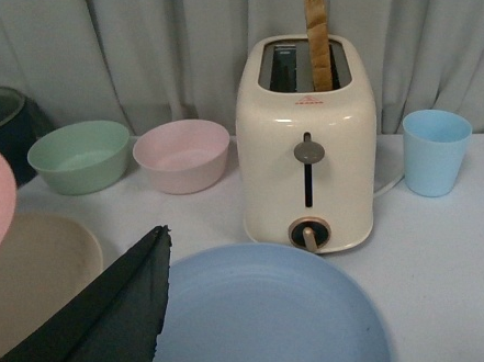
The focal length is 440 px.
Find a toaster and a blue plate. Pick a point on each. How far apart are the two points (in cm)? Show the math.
Toaster: at (306, 142), depth ≈ 35.1 cm
Blue plate: at (262, 314), depth ≈ 37.0 cm
Offset across the image ≈ 15.2 cm
Depth offset = 37.0 - 35.1 = 1.9 cm
Straight-line distance = √(offset across the image² + depth offset²) = √(15.2² + 1.9²) = 15.3 cm
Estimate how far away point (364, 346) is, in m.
0.333
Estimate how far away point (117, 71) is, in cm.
56.4
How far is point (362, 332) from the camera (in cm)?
34.2
